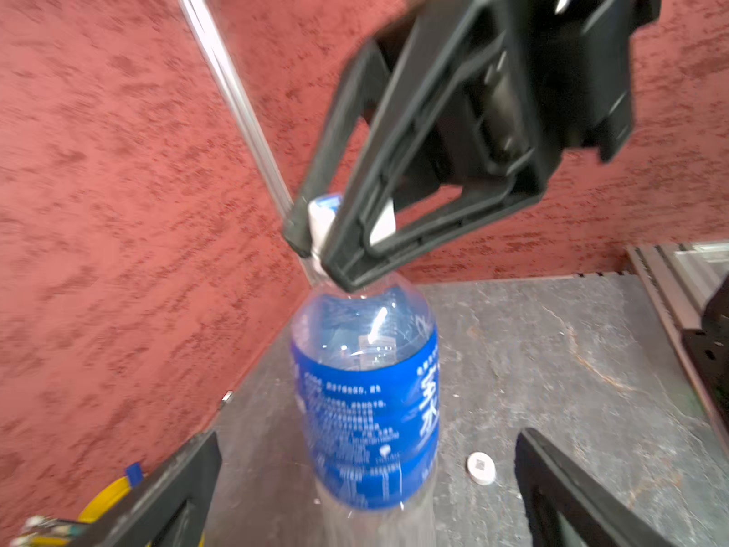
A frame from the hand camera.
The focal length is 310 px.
camera range to the blue-labelled bottle @ <370, 411> (mm):
108
depth to pixel <195, 163> (mm):
625
pixel <475, 481> z-depth (mm):
364
closer to camera (pixel <303, 31> vs pixel <604, 349>):
pixel <604, 349>
foreground pick, pixel <126, 437> vs pixel <490, 169>:
pixel <490, 169>
viewer distance to pixel <185, 492> (mm):
77
